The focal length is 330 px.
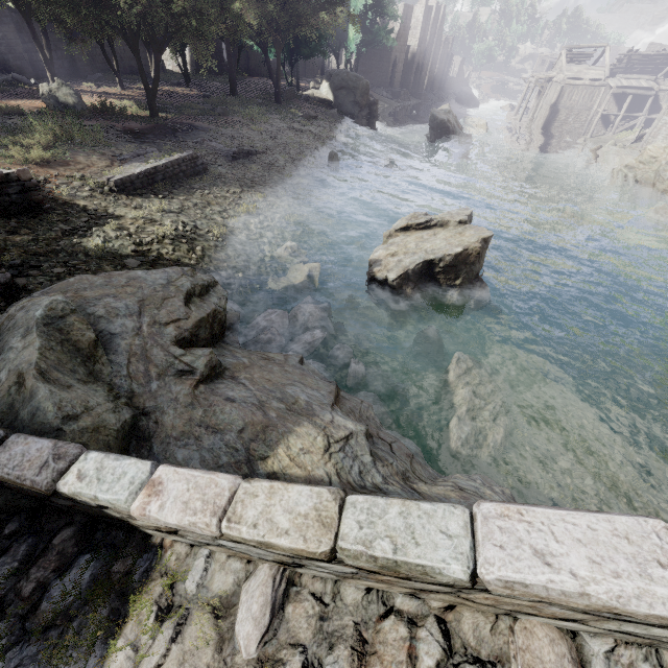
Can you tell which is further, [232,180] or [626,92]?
[626,92]

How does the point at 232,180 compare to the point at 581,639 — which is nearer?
the point at 581,639

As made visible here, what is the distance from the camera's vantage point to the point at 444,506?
1675 millimetres

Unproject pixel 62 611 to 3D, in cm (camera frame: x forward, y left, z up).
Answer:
(234, 191, -194)

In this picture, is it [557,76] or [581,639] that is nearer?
[581,639]

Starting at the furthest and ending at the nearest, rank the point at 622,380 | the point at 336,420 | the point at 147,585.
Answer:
the point at 622,380 > the point at 336,420 > the point at 147,585

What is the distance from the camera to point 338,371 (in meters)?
7.00

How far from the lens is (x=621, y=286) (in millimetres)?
13000

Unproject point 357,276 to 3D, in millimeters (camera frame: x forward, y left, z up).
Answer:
(10688, -751, 1854)

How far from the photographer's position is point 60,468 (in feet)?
8.12

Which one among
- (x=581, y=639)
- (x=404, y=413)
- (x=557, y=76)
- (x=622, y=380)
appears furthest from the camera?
(x=557, y=76)

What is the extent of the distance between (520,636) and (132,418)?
385 centimetres

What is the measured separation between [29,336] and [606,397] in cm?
1058

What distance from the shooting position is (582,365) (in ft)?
28.1

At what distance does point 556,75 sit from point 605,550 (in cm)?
6252

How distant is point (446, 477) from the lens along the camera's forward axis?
14.9 feet

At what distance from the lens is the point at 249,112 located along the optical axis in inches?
769

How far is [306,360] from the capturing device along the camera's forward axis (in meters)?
6.37

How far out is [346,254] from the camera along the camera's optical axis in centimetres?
1145

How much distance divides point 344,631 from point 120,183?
1119cm

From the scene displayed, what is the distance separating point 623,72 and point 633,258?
166ft

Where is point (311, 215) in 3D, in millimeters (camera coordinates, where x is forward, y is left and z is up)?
(12648, 850, 4486)

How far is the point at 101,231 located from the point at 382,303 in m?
7.08
